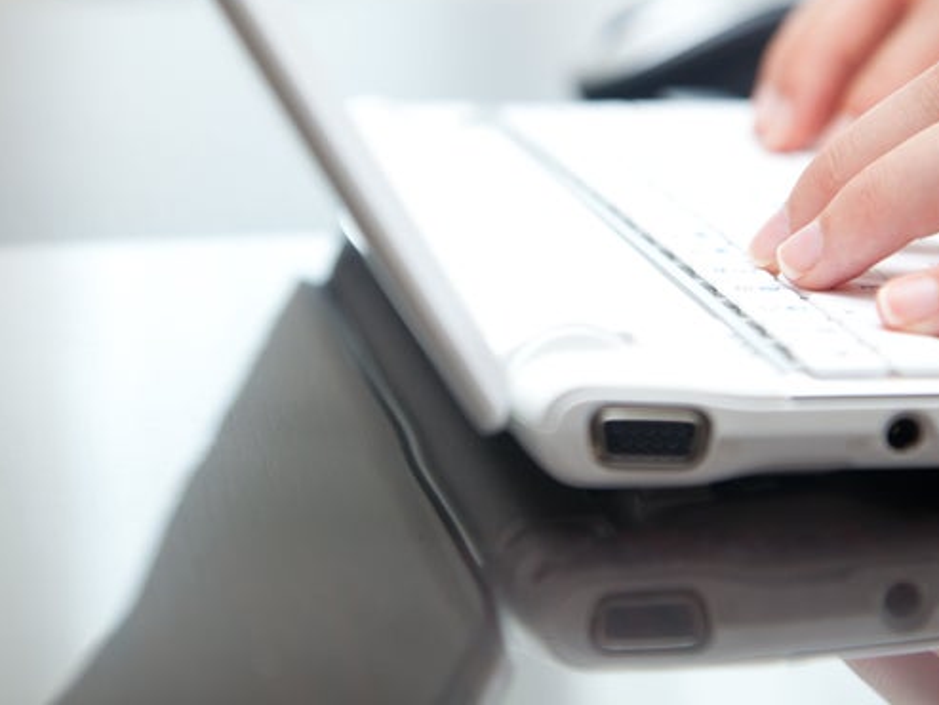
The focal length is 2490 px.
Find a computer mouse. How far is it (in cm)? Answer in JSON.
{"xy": [684, 42], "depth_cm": 77.3}
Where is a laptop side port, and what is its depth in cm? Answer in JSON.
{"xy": [648, 437], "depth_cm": 35.8}
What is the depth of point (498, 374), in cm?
35.8
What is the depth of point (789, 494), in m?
0.382
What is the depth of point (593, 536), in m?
0.365
